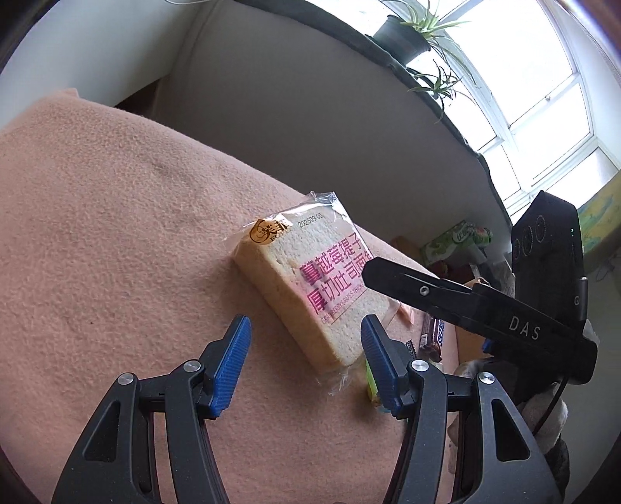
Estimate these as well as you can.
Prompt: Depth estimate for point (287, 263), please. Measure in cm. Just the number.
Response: 13.4

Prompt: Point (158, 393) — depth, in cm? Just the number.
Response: 5.8

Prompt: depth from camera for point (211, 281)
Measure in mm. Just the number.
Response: 139

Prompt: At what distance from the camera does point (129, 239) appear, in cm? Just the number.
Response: 11.7

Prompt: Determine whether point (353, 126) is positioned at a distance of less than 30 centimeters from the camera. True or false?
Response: False.

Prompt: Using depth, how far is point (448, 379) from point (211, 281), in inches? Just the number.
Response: 5.3

